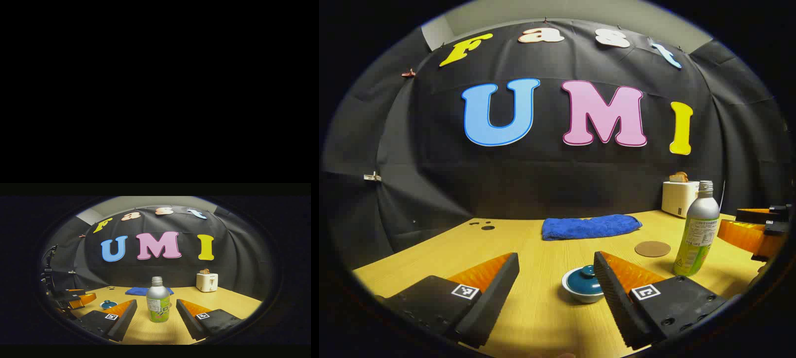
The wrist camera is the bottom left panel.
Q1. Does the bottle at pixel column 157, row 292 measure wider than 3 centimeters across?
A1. yes

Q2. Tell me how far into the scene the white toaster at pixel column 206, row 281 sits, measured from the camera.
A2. The white toaster at pixel column 206, row 281 sits about 44.4 centimeters away.

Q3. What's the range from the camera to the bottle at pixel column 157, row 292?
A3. About 18.1 centimeters from the camera.

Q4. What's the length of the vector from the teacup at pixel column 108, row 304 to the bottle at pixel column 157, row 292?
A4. Close to 20.1 centimeters.

